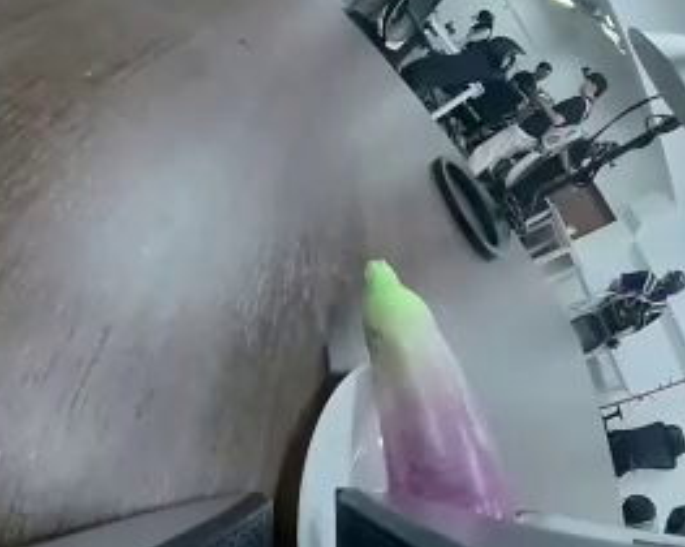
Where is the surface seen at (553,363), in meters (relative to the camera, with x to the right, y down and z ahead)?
(0.320, 0.131, 0.554)

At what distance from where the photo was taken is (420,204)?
360 mm

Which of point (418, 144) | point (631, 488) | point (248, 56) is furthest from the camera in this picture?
point (631, 488)

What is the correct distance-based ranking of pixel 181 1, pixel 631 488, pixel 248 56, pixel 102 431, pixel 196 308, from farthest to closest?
pixel 631 488, pixel 248 56, pixel 181 1, pixel 196 308, pixel 102 431

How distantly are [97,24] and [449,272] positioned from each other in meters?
0.298

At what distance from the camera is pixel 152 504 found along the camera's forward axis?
3.21 inches

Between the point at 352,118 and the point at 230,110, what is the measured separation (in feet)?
0.517

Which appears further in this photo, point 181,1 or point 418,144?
point 418,144

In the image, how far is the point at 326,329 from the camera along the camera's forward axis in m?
0.170

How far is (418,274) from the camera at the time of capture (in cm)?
28.0

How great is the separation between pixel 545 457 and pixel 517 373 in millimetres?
86

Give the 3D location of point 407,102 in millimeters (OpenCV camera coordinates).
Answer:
(94, -241, 538)

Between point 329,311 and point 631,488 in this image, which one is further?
point 631,488

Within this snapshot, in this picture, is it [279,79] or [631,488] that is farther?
[631,488]

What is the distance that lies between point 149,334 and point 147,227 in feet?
0.126

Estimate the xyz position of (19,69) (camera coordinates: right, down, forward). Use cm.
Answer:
(-10.8, -7.3, 10.2)

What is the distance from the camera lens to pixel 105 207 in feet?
0.363

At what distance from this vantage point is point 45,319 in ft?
0.269

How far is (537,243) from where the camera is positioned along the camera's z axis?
4532mm

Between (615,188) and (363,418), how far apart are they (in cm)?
551.7

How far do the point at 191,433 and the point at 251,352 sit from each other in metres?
0.038

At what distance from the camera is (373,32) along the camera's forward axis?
2158mm

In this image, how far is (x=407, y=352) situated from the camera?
0.143 metres
